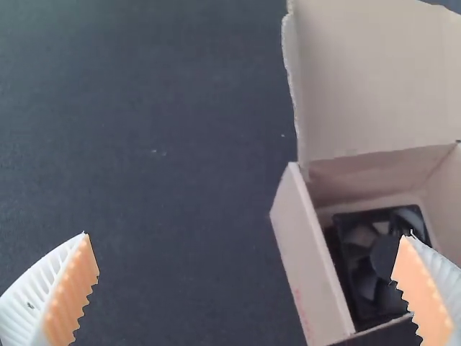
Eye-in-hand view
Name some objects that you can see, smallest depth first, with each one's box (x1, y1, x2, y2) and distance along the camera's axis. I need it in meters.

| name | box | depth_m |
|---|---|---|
| cardboard box | [271, 0, 461, 346] | 0.278 |
| black cooling fan | [327, 205, 430, 329] | 0.341 |

